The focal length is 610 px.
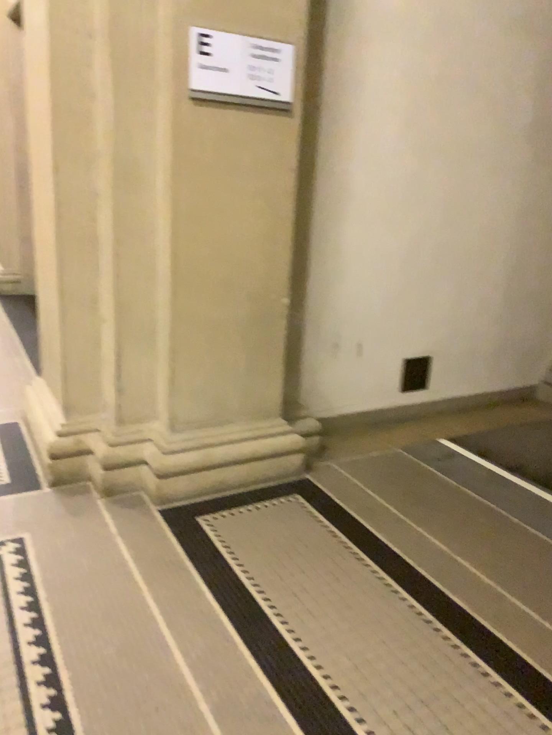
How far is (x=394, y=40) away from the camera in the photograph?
2.82 metres

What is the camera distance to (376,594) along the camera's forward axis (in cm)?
205

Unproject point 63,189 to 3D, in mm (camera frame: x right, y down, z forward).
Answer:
(-840, -675, 2410)

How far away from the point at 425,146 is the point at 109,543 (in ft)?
7.79

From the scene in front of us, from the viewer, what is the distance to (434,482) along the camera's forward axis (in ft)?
9.51

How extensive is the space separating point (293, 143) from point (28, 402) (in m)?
2.02

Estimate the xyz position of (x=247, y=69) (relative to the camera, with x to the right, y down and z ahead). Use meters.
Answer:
(-0.10, -1.07, 2.24)

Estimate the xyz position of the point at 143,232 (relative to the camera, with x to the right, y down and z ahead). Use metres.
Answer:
(-0.51, -0.50, 2.38)

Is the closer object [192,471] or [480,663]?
[480,663]

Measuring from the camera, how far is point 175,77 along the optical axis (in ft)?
7.41

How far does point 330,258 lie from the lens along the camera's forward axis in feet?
9.84

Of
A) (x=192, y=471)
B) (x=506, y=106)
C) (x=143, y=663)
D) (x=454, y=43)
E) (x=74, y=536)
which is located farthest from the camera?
(x=506, y=106)

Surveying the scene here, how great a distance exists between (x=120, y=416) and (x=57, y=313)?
1.69 feet

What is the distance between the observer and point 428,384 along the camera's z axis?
3.53 meters

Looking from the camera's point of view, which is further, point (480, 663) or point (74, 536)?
point (74, 536)

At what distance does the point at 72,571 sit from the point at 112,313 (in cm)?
102

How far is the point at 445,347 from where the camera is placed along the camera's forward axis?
3521 mm

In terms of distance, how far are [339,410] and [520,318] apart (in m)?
1.38

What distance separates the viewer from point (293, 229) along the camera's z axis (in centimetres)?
253

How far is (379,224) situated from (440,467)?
1.27 meters

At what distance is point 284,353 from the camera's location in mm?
2688

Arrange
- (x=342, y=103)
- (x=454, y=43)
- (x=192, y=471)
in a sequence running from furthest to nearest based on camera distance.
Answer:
(x=454, y=43) → (x=342, y=103) → (x=192, y=471)

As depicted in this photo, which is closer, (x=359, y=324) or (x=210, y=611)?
(x=210, y=611)
